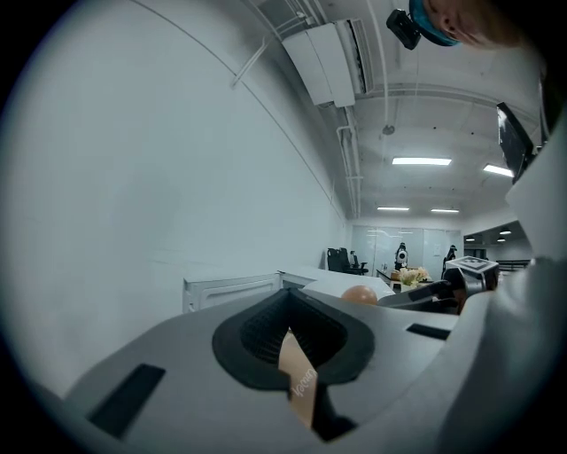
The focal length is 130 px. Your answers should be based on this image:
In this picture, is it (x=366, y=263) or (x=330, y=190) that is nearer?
(x=330, y=190)

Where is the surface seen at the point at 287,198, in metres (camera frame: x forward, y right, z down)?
(1.221, 0.014, -0.236)

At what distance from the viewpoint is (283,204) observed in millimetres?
1176

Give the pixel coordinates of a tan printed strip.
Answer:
(302, 384)

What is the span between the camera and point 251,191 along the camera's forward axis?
2.705 feet

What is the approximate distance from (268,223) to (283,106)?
1155mm

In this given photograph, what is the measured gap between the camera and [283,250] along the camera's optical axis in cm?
119.5

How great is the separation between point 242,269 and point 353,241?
570.1cm

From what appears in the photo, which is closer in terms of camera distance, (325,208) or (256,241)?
(256,241)

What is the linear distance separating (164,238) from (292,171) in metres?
1.180

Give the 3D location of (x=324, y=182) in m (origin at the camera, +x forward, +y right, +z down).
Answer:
(2.331, 0.707, -0.758)

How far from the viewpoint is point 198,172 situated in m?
0.522

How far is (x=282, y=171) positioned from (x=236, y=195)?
21.93 inches

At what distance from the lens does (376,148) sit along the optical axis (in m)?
2.653

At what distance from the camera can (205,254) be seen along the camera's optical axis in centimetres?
58.0

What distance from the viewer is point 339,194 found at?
371.2 centimetres

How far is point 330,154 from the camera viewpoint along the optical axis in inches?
110.53

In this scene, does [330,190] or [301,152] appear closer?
[301,152]
